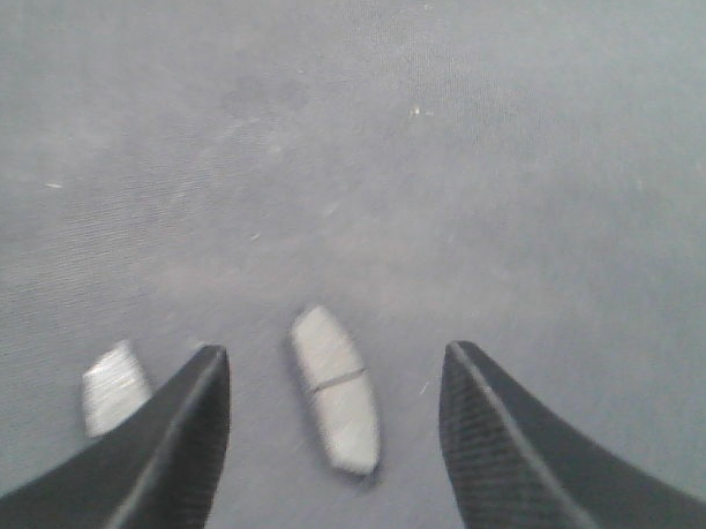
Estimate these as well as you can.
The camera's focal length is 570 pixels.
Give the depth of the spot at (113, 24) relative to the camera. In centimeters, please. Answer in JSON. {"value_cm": 47.1}
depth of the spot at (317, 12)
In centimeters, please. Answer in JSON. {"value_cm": 49.8}
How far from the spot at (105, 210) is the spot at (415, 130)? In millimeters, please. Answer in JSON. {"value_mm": 238}
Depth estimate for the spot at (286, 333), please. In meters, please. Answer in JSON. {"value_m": 0.364}
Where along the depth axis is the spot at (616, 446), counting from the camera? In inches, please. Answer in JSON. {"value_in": 13.9}
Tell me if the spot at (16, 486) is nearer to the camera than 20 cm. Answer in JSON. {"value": false}
